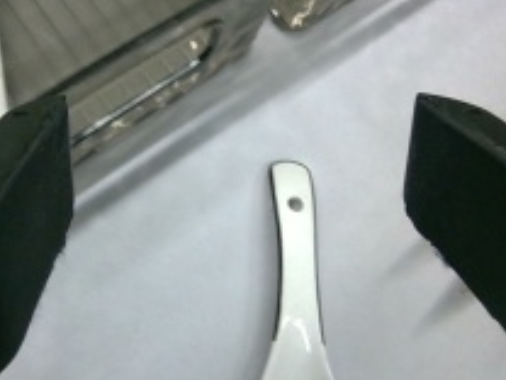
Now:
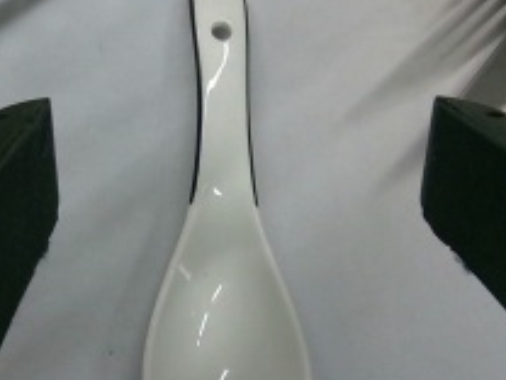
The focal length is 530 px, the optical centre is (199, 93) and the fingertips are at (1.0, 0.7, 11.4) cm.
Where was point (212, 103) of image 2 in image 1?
[290, 260]
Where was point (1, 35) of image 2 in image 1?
[129, 198]
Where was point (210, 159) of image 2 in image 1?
[288, 304]
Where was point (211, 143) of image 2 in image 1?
[289, 291]
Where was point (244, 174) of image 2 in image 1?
[314, 317]
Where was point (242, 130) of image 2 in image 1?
[311, 282]
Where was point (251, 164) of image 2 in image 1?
[319, 309]
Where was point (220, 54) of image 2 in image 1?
[294, 222]
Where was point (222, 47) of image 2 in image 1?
[296, 216]
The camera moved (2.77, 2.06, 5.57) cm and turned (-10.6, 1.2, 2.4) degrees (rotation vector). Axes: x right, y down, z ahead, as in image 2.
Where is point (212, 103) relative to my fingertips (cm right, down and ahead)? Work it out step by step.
Match in image 1: (290, 260)
Lens distortion: small
Corrected for the turn = (290, 260) rotated by (10.6, -1.2, -2.4) degrees = (280, 153)
Parallax in x = 280 - 212 = 68 px
Pixels from centre = 280 - 199 = 81 px
Depth = (focal length · move right - pixels from centre · move ahead) / parallax = (530 · 2.77 - 81 · 5.57) / 68 = (1468.1 - 451.17) / 68 = 1016.93 / 68 = 15.0 cm
Right of the camera = (x - centre x) · depth / focal length = (212 - 199) · 15.0 / 530 = 0.4 cm
Down from the camera = (y - centre y) · depth / focal length = (103 - 93) · 15.0 / 530 = 0.3 cm
From the fingertips = (right, down, depth) - fingertips = (0.4, 0.3, 15.0) - (1.0, 0.7, 11.4) = (-0.6, -0.4, 3.6) cm
Is that point where the fingertips would close? no
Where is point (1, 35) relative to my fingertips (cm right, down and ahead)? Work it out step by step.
Match in image 1: (129, 198)
Lens distortion: small
Corrected for the turn = (129, 198) rotated by (10.6, -1.2, -2.4) degrees = (121, 102)
Parallax in x = 121 - 1 = 120 px
Pixels from centre = 121 - 199 = -78 px
Depth = (focal length · move right - pixels from centre · move ahead) / parallax = (530 · 2.77 - (-78) · 5.57) / 120 = (1468.1 - (-434.46)) / 120 = 1902.56 / 120 = 15.9 cm
Right of the camera = (x - centre x) · depth / focal length = (1 - 199) · 15.9 / 530 = -5.9 cm
Down from the camera = (y - centre y) · depth / focal length = (35 - 93) · 15.9 / 530 = -1.7 cm
From the fingertips = (right, down, depth) - fingertips = (-5.9, -1.7, 15.9) - (1.0, 0.7, 11.4) = (-6.9, -2.4, 4.5) cm
Is that point where the fingertips would close? no
